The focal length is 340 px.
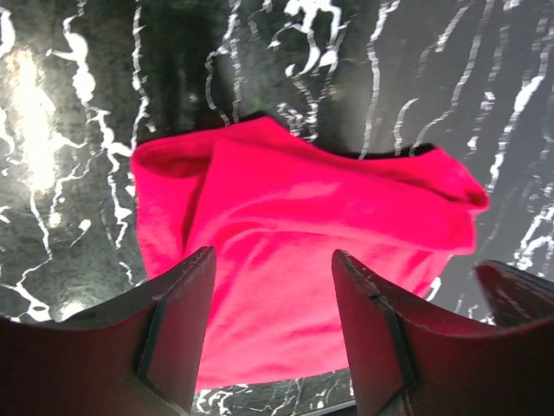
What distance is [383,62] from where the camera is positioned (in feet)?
0.670

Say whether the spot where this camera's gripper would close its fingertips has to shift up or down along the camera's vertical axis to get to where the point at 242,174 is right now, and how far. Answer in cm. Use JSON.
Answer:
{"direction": "up", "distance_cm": 3.9}

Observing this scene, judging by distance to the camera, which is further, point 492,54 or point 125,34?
point 492,54

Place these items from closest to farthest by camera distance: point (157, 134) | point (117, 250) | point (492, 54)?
point (157, 134) → point (117, 250) → point (492, 54)

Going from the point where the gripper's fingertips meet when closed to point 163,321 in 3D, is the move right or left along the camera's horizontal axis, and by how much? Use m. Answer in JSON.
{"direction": "left", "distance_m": 0.025}

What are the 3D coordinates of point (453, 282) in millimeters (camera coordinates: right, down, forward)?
(184, 74, 352)

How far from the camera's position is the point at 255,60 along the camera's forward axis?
17.9cm

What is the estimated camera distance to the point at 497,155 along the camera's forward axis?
280mm

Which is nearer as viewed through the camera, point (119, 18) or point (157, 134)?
point (119, 18)

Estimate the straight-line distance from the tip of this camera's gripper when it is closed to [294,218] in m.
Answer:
0.050

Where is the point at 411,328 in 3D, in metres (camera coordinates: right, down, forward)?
(0.026, 0.023, 0.065)

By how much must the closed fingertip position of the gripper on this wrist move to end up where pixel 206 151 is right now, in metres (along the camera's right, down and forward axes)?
(-0.037, -0.052, 0.035)

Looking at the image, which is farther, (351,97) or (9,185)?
(351,97)

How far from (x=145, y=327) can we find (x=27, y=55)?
14.4 cm

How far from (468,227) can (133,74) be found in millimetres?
233

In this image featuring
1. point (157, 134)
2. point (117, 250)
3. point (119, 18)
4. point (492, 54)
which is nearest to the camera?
point (119, 18)

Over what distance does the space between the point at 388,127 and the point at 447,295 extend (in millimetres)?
226

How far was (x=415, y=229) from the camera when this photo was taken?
0.742 ft

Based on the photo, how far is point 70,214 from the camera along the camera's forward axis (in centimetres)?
18.4

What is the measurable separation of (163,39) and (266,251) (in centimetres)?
12.9

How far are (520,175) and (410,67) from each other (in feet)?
0.576

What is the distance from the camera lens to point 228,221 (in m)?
0.186

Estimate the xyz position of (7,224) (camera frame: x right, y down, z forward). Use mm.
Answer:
(-142, 7, 175)

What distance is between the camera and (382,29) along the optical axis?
0.194m

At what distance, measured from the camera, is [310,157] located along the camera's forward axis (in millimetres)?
209

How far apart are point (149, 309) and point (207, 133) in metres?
0.125

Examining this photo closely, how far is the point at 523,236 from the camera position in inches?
14.02
